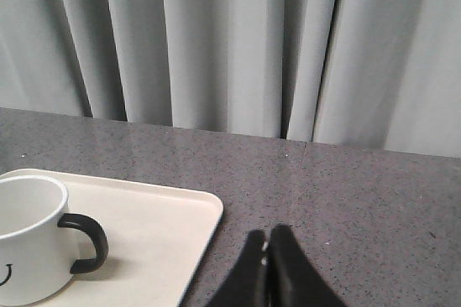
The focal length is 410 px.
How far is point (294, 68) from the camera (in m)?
0.629
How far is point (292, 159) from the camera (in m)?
0.616
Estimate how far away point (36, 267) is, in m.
0.358
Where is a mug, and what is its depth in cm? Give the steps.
Position in the image: (39, 254)
Opposite edges: (54, 179), (54, 293)
Size in pixels = 293 - 179 = 114 px
Real size: about 10.5 cm
Distance = focal length * real size / size in pixels = 410 * 10.5 / 114 = 37.8 cm
